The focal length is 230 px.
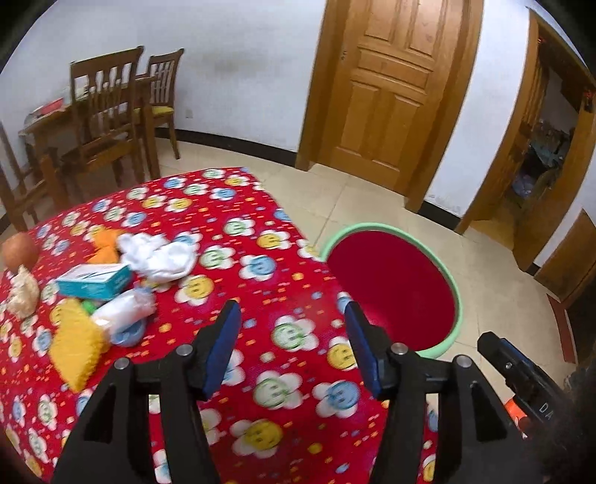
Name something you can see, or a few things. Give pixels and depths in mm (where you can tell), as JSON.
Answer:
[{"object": "bin", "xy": [458, 298], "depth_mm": 287}, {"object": "worktop", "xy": [261, 231], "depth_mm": 295}, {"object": "clear plastic wrapper", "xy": [123, 313]}, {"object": "white crumpled tissue", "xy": [160, 255], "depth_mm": 198}, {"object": "yellow foam net", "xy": [76, 344]}, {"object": "round brownish fruit", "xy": [21, 251]}]

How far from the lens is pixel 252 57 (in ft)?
3.98

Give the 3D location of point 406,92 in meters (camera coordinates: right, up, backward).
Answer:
(0.772, 1.068, -1.192)

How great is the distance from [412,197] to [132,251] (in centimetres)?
167.4

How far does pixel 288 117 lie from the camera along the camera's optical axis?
4.808ft

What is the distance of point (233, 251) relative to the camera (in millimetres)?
263

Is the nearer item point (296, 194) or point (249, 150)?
point (296, 194)

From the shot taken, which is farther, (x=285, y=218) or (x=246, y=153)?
(x=246, y=153)

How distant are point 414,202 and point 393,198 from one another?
18.1 centimetres

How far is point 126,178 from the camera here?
52.47 inches

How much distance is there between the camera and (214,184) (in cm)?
36.3

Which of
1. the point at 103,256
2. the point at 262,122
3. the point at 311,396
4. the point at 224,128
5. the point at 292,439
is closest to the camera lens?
the point at 292,439

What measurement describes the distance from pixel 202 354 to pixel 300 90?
1.65 meters

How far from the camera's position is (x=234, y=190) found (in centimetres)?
36.0

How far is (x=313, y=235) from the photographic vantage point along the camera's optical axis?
1176mm

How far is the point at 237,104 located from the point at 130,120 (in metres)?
0.90

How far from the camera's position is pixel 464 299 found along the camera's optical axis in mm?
994

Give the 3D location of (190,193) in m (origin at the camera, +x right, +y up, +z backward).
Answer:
(-0.169, 0.086, -0.337)
